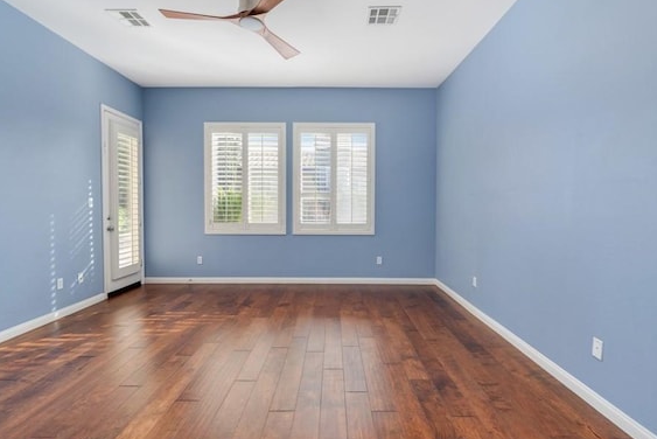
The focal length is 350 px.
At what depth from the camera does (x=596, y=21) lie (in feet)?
6.88

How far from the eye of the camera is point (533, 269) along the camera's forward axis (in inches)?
108

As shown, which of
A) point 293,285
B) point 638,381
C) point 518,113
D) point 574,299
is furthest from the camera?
point 293,285

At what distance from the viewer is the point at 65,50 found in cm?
386

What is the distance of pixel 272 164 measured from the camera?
5353 mm

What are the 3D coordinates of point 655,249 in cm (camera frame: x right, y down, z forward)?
(163, 15, 170)

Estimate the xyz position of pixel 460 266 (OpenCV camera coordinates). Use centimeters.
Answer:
(168, 60, 437)

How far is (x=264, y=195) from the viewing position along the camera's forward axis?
538cm

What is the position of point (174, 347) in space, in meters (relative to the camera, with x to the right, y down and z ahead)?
(-1.34, 1.11, 3.04)

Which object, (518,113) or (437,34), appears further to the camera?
(437,34)

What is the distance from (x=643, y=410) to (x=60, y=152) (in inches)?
207

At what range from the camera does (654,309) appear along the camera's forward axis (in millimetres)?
1706

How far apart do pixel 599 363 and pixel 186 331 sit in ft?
10.9

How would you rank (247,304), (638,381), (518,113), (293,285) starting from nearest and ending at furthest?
(638,381), (518,113), (247,304), (293,285)

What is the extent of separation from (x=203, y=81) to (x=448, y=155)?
3.70 metres

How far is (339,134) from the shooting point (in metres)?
5.37

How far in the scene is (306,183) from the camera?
212 inches

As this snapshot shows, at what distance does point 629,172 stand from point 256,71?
421cm

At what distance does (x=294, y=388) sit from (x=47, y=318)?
298 cm

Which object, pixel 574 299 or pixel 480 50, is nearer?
pixel 574 299

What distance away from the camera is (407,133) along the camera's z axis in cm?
538

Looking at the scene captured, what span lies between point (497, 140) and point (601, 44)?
1.35m

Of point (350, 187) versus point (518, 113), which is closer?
point (518, 113)
